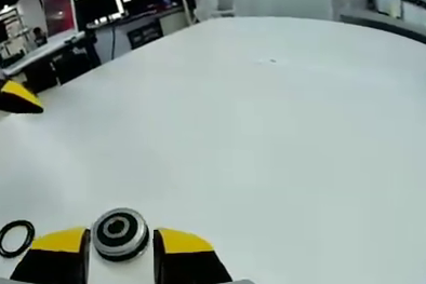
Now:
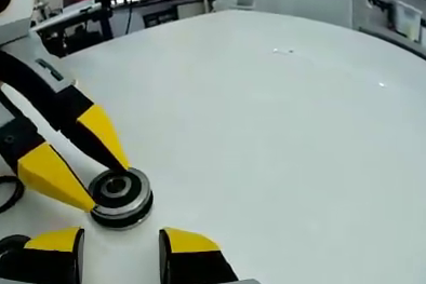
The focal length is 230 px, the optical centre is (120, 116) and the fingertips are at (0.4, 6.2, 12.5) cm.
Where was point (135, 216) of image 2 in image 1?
[134, 251]
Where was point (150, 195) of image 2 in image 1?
[147, 230]
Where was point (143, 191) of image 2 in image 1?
[140, 229]
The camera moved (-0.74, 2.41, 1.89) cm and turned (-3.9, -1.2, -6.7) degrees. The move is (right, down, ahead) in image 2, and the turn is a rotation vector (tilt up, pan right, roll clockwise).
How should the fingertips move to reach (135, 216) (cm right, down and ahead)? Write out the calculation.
Match in image 1: (134, 251)
Lens distortion: too large to triangulate
Estimated depth: about 12.9 cm
Right of the camera: about 0.8 cm
Down from the camera: about 6.0 cm
From the fingertips = (right, down, depth) - fingertips = (0.8, 6.0, 12.9) - (0.4, 6.2, 12.5) = (0.4, -0.2, 0.4) cm
Between the fingers? yes
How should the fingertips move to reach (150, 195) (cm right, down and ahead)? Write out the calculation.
Match in image 1: (147, 230)
Lens distortion: too large to triangulate
Estimated depth: about 13.9 cm
Right of the camera: about 1.9 cm
Down from the camera: about 5.0 cm
From the fingertips = (right, down, depth) - fingertips = (1.9, 5.0, 13.9) - (0.4, 6.2, 12.5) = (1.5, -1.2, 1.4) cm
Between the fingers? maybe
